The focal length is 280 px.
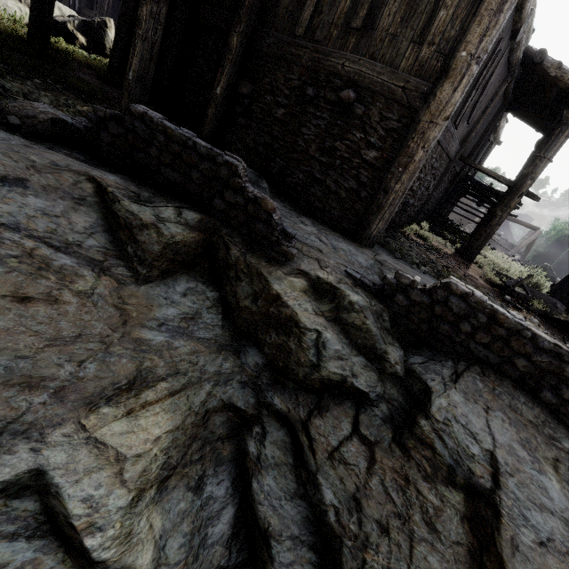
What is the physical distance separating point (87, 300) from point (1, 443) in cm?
122

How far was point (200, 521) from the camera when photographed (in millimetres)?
2891

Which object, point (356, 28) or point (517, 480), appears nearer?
point (517, 480)

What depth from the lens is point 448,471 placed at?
3.09 meters

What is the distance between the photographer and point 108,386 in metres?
2.51

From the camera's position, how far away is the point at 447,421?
3197 mm

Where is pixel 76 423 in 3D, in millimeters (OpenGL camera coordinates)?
(-1642, -1096, -2240)

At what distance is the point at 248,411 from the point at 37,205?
316 centimetres

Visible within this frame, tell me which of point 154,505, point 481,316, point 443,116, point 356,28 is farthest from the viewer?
point 356,28

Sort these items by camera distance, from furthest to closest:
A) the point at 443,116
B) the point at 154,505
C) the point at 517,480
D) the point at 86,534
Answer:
the point at 443,116 > the point at 517,480 > the point at 154,505 > the point at 86,534

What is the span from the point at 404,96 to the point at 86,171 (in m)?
5.25

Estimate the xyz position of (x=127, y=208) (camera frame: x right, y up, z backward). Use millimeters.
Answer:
(-1746, 846, -3166)

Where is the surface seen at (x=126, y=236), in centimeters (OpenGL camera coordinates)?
(-176, 54, -317)

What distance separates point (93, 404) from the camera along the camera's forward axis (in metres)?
2.38

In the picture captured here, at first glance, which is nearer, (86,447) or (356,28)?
(86,447)

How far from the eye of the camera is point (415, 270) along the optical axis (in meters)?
6.20

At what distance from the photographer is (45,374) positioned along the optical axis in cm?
225

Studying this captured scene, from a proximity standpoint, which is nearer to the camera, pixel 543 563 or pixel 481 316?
pixel 543 563

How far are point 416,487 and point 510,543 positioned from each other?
0.83 metres

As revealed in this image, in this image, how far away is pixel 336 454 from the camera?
3268 mm

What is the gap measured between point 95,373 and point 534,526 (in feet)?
14.3

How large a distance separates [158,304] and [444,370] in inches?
140

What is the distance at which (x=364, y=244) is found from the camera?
5.83 metres
